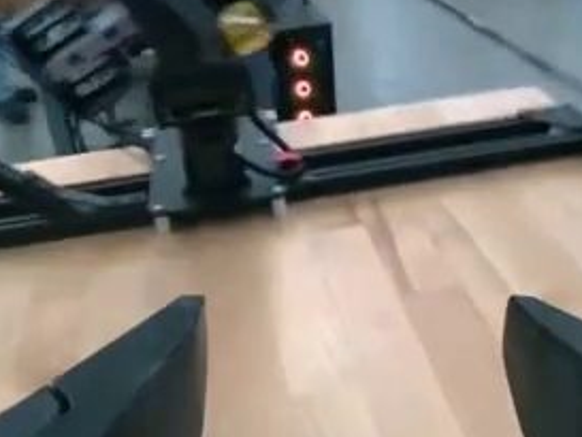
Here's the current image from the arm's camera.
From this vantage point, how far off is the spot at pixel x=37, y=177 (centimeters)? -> 62
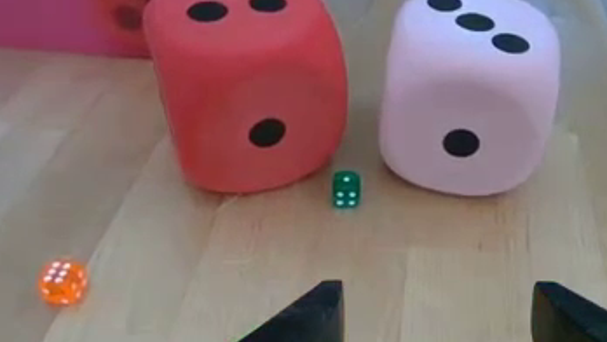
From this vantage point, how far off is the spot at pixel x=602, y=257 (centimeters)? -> 27
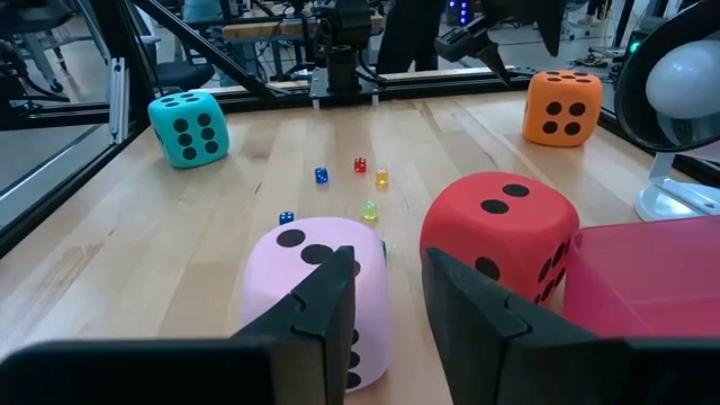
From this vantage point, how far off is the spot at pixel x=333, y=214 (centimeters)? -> 38
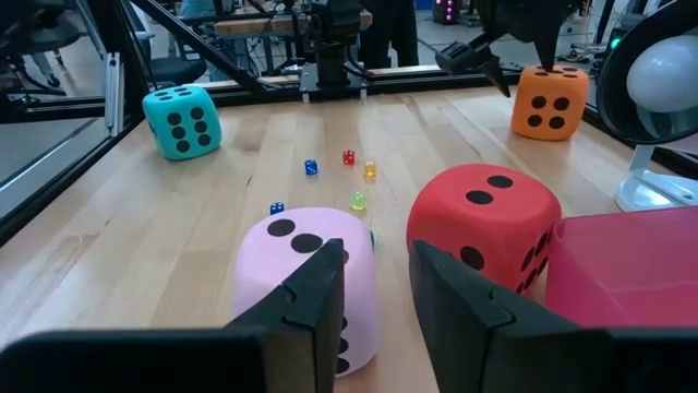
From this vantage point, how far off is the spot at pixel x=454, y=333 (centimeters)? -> 7
